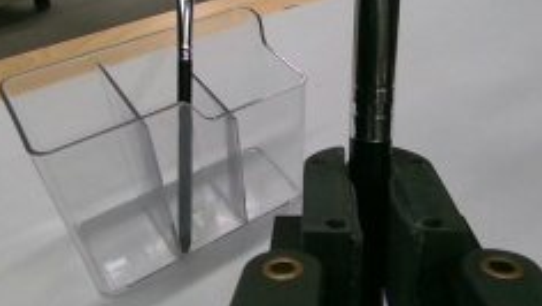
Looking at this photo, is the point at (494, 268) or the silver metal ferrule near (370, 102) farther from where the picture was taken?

the silver metal ferrule near (370, 102)

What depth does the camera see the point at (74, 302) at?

approx. 26.0 centimeters

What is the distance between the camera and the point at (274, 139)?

approx. 26.0 centimeters

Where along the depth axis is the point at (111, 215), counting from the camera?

approx. 22.9 centimeters

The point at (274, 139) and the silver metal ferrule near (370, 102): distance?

approx. 17.1 centimeters

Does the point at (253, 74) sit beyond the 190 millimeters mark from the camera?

yes

